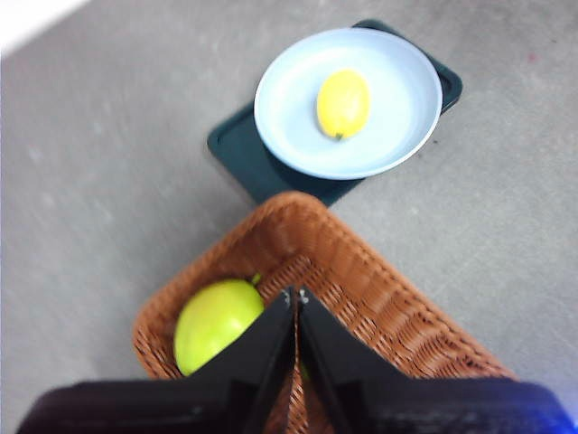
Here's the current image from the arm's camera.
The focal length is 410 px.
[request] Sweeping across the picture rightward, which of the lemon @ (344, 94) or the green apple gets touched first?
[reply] The green apple.
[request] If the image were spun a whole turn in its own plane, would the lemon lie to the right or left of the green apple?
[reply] Right.
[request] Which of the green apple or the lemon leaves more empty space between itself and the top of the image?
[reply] The green apple.
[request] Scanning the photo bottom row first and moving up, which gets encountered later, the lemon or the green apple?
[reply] The lemon.
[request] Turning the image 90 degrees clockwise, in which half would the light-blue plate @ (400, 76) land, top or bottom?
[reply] Bottom.
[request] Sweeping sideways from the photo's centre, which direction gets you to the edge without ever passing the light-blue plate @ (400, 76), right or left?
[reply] Left.
